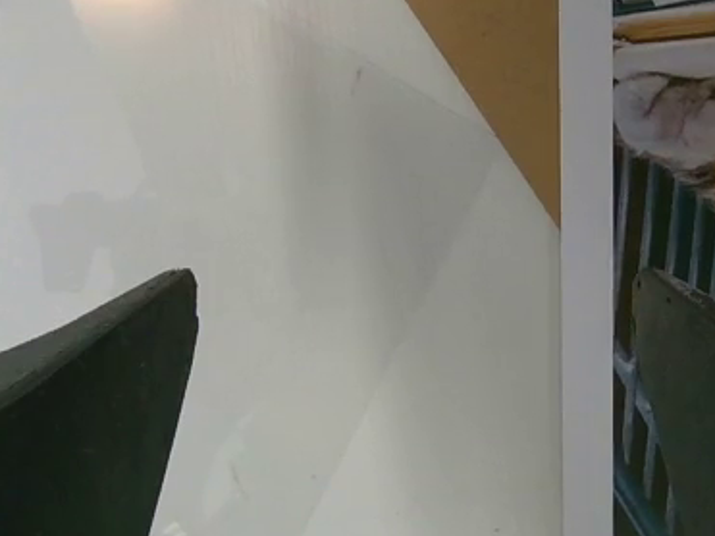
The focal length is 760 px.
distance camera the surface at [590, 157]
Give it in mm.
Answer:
Approximately 228 mm.
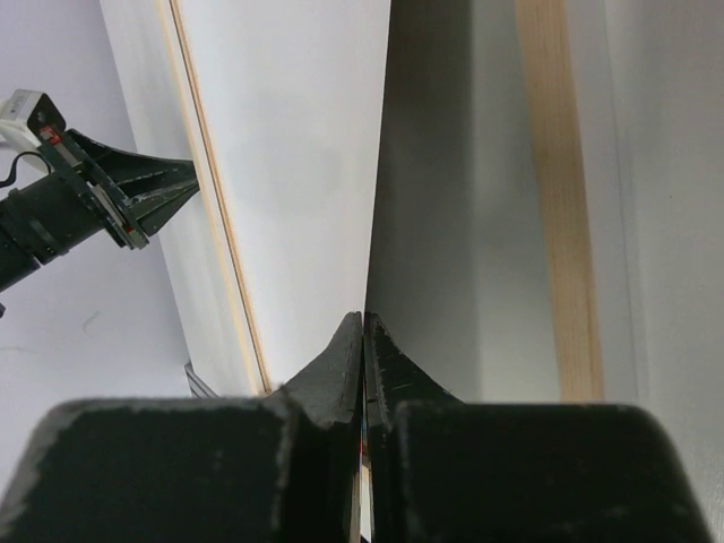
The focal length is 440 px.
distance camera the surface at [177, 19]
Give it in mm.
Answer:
Approximately 383 mm.
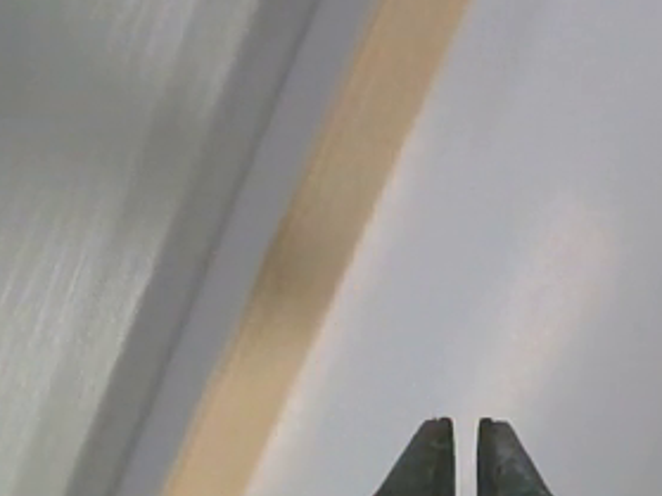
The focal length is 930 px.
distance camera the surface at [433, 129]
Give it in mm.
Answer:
Approximately 176 mm.
